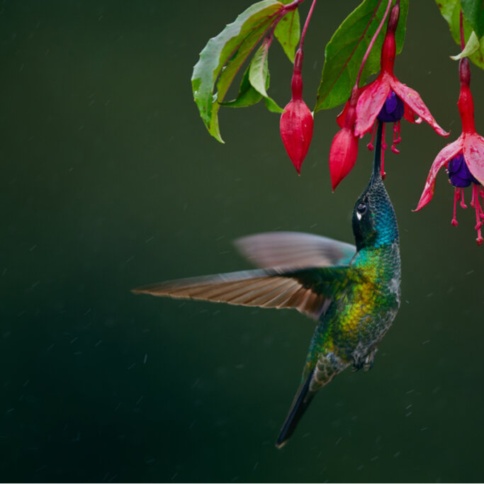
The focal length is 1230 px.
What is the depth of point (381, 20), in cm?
43.9
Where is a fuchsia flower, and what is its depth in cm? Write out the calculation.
Position in the image: (472, 161)
Edge pixels: (464, 57), (479, 244)
Apparent span = √((479 − 464)² + (244 − 57)²) = 188 px
Real span ≈ 6.4 cm
Distance = focal length × real span / apparent span = 1230 × 6.4 / 188 = 41.9 cm
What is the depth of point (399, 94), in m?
0.411
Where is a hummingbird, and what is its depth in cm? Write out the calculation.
Position in the image: (318, 288)
Edge pixels: (137, 293), (396, 246)
Apparent span = √((396 − 137)² + (293 − 246)²) = 263 px
Real span ≈ 11.1 cm
Distance = focal length × real span / apparent span = 1230 × 11.1 / 263 = 51.9 cm
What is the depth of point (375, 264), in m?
0.496
